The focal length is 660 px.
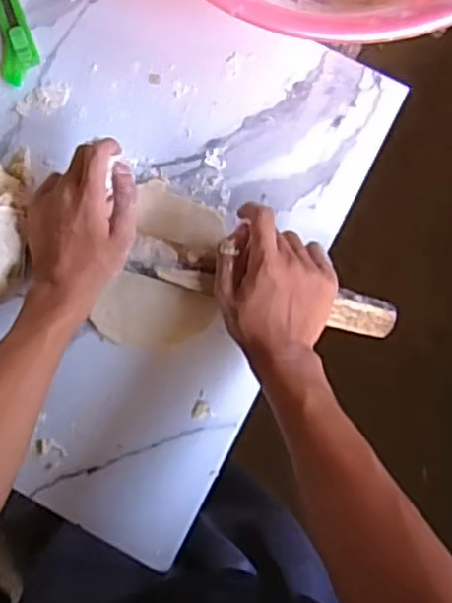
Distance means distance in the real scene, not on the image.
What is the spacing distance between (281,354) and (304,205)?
0.502 ft

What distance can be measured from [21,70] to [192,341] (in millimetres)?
300

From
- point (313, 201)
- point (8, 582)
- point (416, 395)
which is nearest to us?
point (313, 201)

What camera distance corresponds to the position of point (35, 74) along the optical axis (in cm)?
58.6

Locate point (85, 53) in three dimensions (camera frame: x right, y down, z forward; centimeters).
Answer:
(-13.4, -23.7, 59.2)

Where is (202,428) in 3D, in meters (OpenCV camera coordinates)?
(-0.024, 0.110, 0.615)

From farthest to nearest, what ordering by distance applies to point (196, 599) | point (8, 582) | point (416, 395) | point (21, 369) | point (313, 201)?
point (416, 395), point (8, 582), point (313, 201), point (196, 599), point (21, 369)

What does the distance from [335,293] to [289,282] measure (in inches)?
1.93

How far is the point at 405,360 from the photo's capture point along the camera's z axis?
1606 mm

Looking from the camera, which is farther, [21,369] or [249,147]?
[249,147]

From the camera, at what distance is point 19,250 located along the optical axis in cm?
55.4

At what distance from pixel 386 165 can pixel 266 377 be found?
1005 mm

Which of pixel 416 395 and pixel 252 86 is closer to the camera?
pixel 252 86

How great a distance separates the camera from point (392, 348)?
5.299 ft

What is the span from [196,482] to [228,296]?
0.179m

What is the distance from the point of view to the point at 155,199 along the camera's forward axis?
0.590 meters

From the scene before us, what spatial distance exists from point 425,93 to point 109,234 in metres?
1.064

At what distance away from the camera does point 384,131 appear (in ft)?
2.037

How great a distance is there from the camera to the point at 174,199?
23.42 inches

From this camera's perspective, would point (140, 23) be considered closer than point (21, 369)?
No

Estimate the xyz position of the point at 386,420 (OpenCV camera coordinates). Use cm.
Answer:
(36.1, 26.1, 164.1)

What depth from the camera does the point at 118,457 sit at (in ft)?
2.001

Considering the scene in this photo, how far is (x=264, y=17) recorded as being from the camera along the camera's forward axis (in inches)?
20.07
